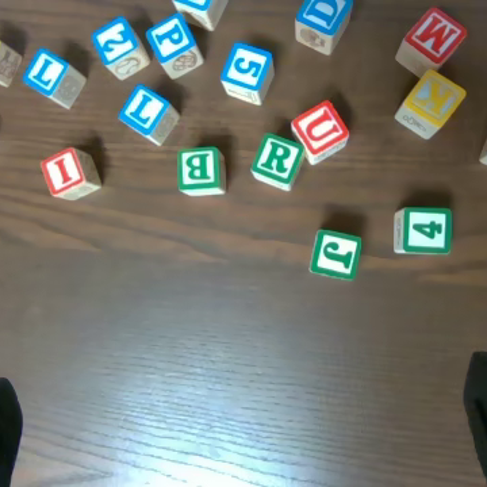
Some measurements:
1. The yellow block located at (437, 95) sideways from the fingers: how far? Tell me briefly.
13.9 centimetres to the right, approximately.
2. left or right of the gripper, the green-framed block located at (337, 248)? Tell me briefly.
right
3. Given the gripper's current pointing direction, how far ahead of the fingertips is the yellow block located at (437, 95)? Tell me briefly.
23.4 centimetres or so.
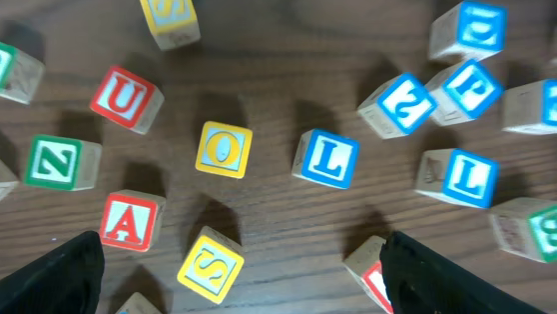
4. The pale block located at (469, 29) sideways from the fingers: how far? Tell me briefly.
14.9 centimetres to the right, approximately.
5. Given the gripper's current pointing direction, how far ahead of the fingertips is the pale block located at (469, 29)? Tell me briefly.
14.7 centimetres or so.
